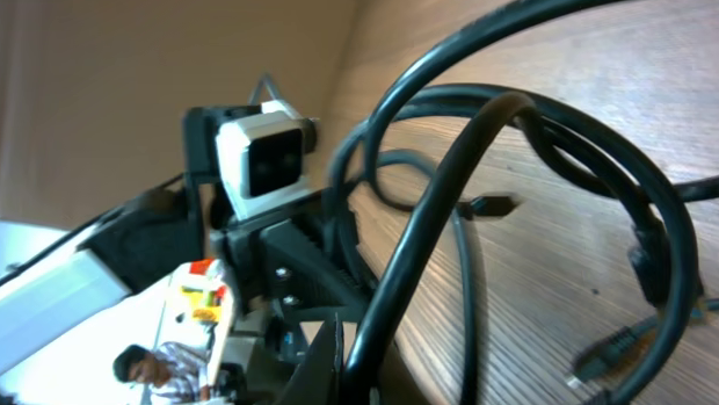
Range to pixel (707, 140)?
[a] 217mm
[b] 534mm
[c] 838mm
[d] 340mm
a
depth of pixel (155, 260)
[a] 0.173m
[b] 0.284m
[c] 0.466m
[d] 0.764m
b
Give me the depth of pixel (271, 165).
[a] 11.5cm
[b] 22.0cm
b
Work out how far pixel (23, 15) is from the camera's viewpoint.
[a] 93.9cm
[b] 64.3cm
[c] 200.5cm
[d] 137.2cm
b
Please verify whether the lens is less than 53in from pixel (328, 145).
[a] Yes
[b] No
a
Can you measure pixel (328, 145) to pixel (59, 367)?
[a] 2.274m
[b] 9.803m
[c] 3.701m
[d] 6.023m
a
